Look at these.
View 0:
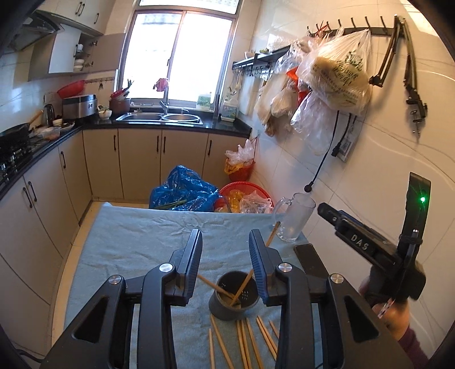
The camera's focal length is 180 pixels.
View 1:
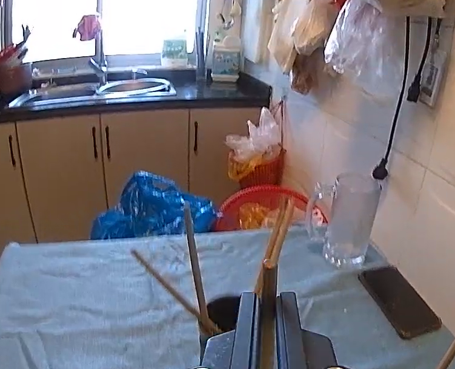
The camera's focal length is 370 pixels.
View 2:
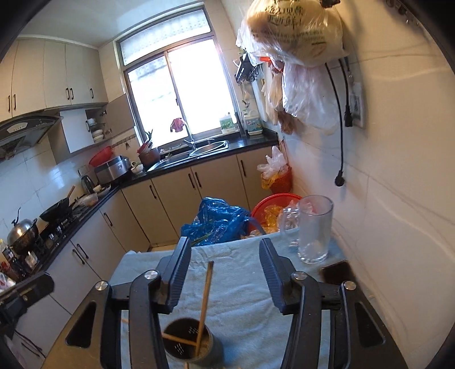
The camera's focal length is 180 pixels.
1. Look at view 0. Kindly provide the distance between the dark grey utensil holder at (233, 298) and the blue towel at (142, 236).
It comes to 0.300 m.
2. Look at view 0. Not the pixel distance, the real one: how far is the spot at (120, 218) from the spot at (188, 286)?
Straight line: 0.501 m.
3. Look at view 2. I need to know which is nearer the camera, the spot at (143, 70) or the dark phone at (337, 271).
The dark phone at (337, 271) is the nearer one.
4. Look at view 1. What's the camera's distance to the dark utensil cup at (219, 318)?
That's 0.393 m.
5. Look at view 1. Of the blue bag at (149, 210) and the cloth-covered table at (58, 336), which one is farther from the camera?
I'd go with the blue bag.
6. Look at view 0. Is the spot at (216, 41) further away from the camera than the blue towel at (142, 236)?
Yes
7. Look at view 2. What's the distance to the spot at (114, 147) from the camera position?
Estimated at 1.761 m.
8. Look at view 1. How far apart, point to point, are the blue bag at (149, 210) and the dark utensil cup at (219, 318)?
My estimate is 0.659 m.
